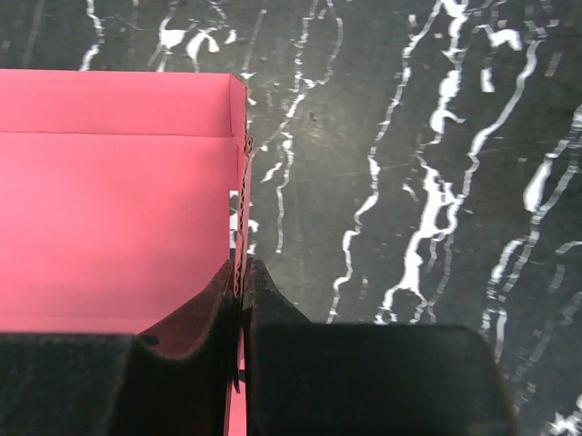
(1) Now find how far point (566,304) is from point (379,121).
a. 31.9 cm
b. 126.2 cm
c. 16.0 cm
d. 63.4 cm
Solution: c
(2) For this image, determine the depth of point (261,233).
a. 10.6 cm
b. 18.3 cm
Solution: b
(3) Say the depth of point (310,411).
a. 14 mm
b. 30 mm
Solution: b
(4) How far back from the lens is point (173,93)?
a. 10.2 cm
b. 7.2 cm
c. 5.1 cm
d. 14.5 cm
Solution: d
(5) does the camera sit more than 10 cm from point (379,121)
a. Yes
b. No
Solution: a
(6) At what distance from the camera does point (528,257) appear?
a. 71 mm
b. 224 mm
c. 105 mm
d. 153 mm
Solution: b
